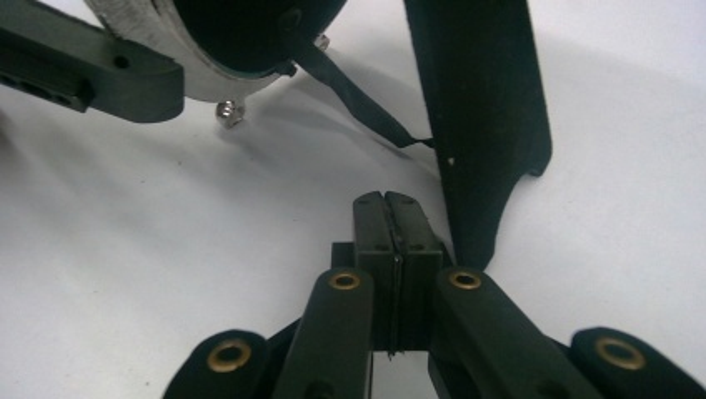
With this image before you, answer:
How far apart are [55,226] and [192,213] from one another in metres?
0.048

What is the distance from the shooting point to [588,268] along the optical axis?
11.5 centimetres

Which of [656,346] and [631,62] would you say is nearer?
[656,346]

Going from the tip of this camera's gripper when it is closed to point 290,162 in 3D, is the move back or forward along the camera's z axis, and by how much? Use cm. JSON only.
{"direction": "forward", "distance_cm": 2.9}

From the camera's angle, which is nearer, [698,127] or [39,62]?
[39,62]

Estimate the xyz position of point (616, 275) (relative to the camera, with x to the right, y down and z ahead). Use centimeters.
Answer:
(8.4, 2.4, 11.4)

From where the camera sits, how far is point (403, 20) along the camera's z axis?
0.194 metres

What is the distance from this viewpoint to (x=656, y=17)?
0.190 meters

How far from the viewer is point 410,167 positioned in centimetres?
13.9

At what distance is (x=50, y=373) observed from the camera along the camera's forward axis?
101 millimetres

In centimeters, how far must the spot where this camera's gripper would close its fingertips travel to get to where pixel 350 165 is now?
3.5

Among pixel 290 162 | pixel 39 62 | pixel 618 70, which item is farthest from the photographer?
pixel 618 70

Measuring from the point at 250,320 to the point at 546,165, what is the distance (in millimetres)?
118

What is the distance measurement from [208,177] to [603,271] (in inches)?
5.52

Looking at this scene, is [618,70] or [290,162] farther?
[618,70]

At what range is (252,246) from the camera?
0.398 feet

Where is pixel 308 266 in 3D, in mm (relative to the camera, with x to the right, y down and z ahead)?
(-14, 22, 117)

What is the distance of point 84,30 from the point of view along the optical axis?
0.075 metres

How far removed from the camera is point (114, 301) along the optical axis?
112 millimetres

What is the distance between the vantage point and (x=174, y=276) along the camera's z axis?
4.56 inches

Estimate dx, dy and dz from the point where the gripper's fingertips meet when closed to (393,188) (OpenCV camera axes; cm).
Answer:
(0.6, -1.0, 2.1)

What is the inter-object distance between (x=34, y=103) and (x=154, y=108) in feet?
0.394

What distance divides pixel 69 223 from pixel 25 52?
0.073 meters

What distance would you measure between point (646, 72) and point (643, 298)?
11.7cm

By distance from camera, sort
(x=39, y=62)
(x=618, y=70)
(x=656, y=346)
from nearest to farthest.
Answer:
(x=39, y=62) → (x=656, y=346) → (x=618, y=70)

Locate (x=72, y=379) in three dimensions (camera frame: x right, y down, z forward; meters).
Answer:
(-0.078, 0.050, 0.100)

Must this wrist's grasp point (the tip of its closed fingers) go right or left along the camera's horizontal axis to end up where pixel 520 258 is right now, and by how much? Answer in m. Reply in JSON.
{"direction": "right", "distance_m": 0.046}
